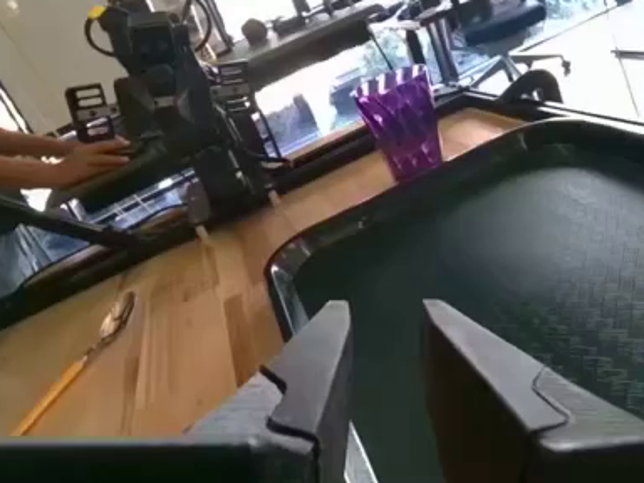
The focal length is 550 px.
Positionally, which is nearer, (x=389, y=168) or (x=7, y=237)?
(x=389, y=168)

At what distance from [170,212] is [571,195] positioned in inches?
22.42

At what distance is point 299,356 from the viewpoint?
79mm

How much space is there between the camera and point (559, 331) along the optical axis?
13.18 inches

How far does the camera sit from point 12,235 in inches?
31.82

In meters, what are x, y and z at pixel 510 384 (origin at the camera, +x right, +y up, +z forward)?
(0.024, -0.019, 0.070)

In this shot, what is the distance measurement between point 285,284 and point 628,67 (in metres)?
3.069

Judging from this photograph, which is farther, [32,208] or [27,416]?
[32,208]

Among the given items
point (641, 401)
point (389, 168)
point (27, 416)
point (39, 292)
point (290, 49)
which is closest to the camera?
point (641, 401)

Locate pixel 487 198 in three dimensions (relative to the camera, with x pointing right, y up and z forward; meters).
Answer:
(0.160, 0.041, 0.518)

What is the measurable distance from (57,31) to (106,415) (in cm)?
284.1

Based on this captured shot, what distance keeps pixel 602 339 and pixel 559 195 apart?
187mm

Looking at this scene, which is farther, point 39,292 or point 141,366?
point 39,292

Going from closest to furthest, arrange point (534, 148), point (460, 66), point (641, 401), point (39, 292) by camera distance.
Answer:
1. point (641, 401)
2. point (534, 148)
3. point (39, 292)
4. point (460, 66)

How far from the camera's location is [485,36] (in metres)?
3.015

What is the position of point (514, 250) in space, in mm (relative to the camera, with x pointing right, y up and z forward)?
(153, -7, 428)

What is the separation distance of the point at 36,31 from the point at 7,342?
2.592 meters

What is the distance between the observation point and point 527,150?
0.571 m

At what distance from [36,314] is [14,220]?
13.4cm

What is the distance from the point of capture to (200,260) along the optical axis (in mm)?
674

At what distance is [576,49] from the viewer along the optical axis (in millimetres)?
3232

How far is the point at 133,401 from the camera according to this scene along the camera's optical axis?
458 mm

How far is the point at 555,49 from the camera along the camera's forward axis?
3233mm
